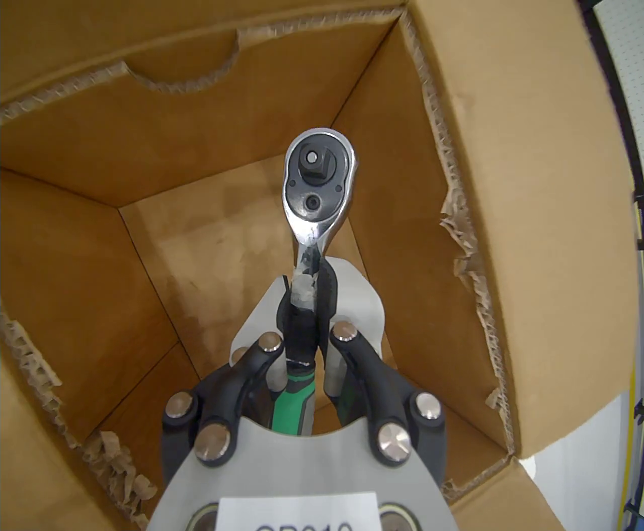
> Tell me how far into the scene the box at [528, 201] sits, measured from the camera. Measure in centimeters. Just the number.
14.1
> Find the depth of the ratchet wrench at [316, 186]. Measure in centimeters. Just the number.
10.5
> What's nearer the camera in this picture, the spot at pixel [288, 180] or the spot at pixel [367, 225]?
spot at pixel [288, 180]
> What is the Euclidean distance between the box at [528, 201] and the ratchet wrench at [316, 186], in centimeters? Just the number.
13.3
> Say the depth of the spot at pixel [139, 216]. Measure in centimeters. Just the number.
23.0
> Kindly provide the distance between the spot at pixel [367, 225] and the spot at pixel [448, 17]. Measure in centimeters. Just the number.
16.5
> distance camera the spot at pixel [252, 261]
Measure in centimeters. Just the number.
26.2
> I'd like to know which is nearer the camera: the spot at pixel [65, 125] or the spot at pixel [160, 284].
spot at pixel [65, 125]
